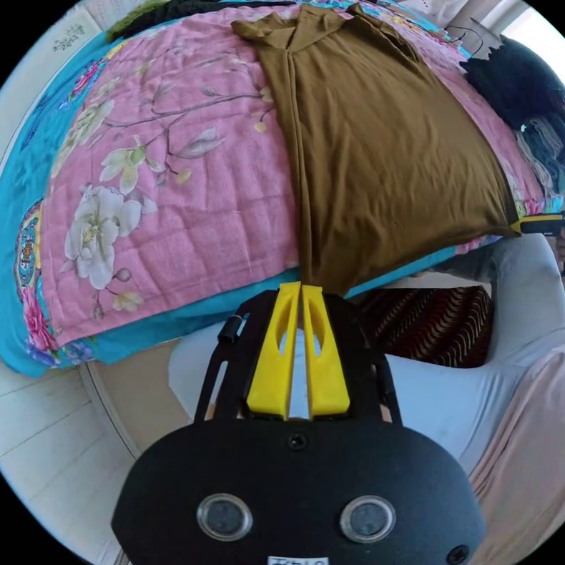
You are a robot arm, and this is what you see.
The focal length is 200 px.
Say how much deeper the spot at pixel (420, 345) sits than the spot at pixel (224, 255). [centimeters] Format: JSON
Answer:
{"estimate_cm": 15.2}
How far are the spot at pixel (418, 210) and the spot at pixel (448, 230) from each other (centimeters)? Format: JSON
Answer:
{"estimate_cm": 8.1}
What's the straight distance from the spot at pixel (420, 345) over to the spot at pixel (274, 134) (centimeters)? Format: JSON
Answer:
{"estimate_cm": 48.3}
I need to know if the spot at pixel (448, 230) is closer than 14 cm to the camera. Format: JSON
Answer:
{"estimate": false}
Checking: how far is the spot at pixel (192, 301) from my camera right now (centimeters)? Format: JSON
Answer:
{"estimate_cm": 22.9}
